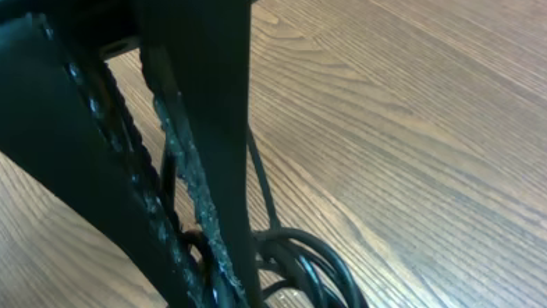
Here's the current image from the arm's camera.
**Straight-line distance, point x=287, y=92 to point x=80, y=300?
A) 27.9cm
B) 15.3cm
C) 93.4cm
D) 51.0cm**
A

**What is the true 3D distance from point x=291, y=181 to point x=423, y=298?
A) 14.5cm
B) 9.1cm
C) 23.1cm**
A

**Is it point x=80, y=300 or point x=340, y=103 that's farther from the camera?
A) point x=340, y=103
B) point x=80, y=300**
A

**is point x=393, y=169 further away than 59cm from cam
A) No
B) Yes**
A

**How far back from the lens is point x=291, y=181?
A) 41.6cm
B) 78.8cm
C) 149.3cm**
A

